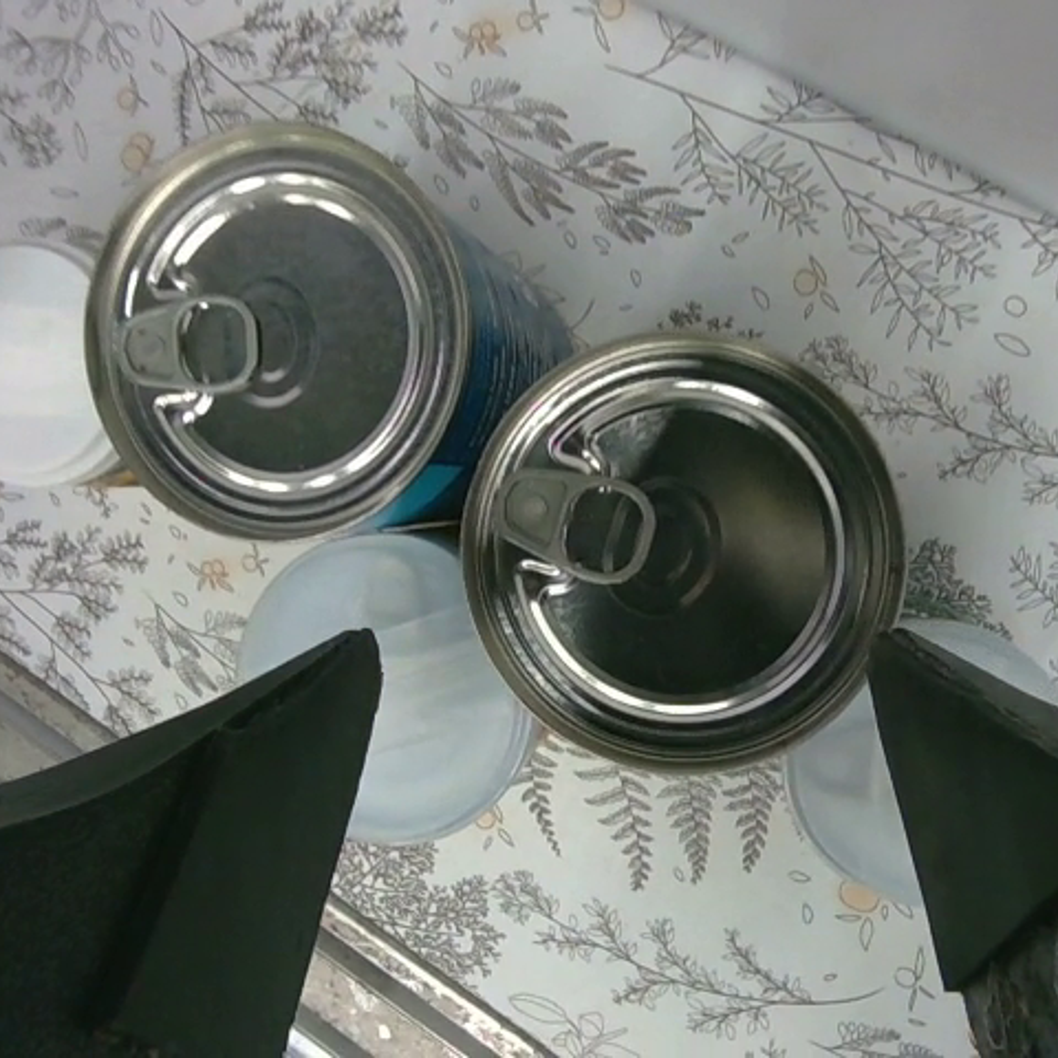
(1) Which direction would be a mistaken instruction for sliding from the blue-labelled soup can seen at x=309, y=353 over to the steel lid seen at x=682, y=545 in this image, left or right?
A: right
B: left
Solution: B
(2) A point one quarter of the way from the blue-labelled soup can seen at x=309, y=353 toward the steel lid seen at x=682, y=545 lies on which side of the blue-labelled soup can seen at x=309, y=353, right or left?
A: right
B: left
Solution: A
